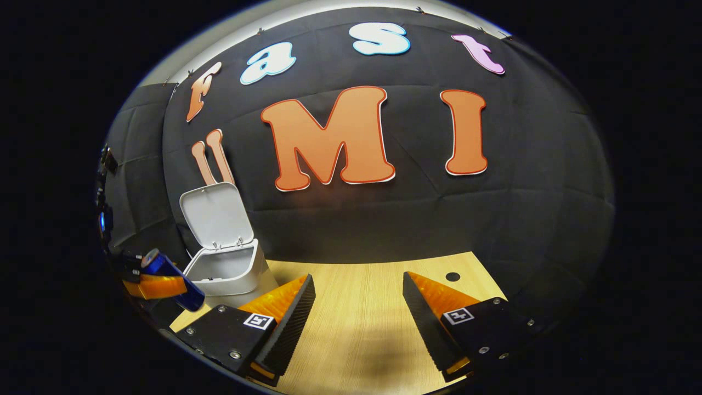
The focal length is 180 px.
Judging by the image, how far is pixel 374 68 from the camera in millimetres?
386

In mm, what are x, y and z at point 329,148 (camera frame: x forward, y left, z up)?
(513, 70, 182)

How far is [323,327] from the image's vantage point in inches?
15.23

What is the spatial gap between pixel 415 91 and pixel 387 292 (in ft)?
2.396

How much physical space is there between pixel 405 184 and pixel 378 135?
0.614ft

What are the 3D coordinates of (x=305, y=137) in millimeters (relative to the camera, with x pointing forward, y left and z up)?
(505, 145, 225)

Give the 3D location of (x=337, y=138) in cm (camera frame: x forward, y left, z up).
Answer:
(49.7, 4.6, 21.4)

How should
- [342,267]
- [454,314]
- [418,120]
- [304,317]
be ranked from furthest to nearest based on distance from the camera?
[342,267]
[418,120]
[304,317]
[454,314]

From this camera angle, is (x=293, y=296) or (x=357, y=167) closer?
(x=293, y=296)

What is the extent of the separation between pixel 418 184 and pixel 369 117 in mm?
273

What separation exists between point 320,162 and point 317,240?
1.111ft

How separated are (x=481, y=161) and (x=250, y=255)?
815 mm

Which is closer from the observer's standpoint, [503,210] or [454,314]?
[454,314]

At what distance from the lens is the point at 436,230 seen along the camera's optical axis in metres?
0.593

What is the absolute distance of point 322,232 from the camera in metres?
0.649

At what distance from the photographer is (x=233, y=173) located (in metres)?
0.590

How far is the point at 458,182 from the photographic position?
1.663 feet

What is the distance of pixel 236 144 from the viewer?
535 millimetres

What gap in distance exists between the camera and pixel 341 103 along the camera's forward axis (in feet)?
1.471

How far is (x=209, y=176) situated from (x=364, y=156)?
2.231 feet

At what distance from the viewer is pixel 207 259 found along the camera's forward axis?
37.8cm

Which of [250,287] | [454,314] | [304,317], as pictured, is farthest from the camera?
[250,287]

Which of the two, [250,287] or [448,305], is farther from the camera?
[250,287]
